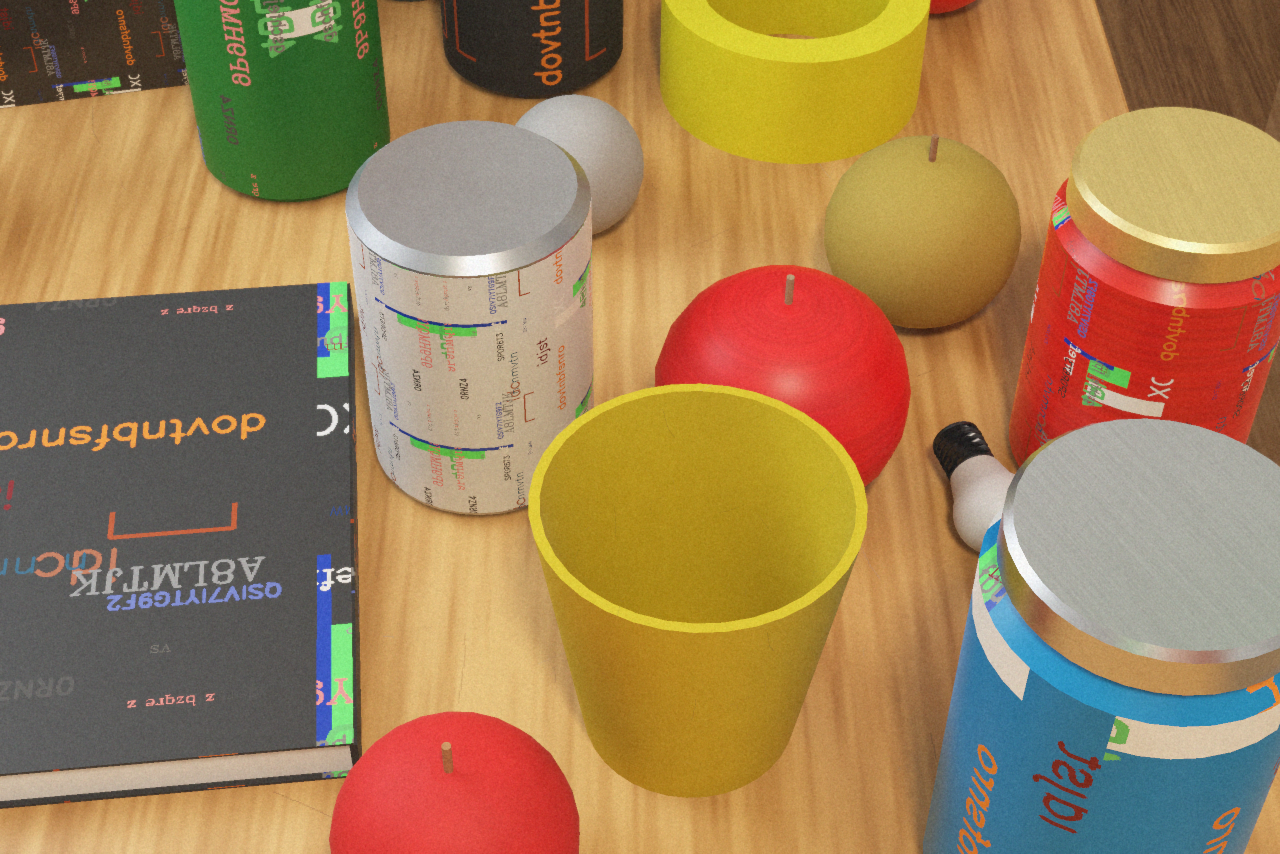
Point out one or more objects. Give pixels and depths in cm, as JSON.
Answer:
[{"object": "bulb", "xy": [971, 479], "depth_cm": 62.7}, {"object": "cup", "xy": [695, 551], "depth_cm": 58.9}]

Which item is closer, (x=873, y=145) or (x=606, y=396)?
(x=606, y=396)

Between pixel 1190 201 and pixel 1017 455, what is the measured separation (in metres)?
0.117

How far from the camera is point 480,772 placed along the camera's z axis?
0.500 metres

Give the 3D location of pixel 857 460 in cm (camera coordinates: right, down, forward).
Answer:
(6.7, 1.0, 60.6)

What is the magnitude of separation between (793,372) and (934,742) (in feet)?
0.386

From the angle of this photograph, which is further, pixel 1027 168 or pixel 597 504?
pixel 1027 168

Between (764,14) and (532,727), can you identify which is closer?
(532,727)

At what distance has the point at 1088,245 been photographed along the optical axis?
1.909 ft

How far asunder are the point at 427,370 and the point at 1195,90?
2.028 m

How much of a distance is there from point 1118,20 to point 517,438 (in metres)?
2.105

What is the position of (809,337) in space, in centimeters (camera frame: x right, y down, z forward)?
(5.2, -2.7, 59.7)

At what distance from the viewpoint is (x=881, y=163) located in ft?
2.233

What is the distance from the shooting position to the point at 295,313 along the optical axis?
68.9 centimetres

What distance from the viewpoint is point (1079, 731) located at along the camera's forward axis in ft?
1.451

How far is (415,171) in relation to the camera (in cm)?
59.5

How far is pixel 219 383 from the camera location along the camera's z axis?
2.178 ft

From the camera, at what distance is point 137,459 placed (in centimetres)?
63.8
